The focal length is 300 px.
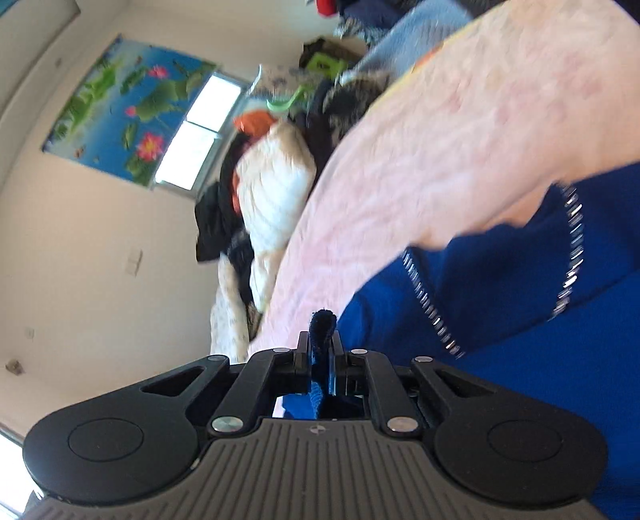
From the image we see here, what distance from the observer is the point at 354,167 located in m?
0.513

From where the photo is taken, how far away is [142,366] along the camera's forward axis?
1.869 metres

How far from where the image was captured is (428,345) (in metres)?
0.241

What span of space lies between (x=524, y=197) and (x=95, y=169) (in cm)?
246.4

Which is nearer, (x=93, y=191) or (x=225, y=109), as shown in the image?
(x=93, y=191)

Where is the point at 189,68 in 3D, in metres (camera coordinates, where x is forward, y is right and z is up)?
(1.922, -1.073, 1.673)

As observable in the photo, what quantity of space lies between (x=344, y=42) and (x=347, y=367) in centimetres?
259.6

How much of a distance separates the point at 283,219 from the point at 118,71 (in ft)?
7.855

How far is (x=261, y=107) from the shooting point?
207.5 centimetres

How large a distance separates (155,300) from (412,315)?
2.083 m

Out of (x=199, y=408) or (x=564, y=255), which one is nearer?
(x=199, y=408)

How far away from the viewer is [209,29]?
194.9 cm

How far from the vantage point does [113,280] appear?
1.796 m

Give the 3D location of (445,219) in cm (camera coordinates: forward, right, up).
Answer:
(28.2, 13.1, 5.0)

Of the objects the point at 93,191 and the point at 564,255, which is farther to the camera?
the point at 93,191

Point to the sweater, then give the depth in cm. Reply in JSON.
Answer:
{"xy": [520, 320], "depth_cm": 16.8}

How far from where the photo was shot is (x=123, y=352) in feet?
5.950

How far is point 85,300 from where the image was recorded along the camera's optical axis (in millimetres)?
1701
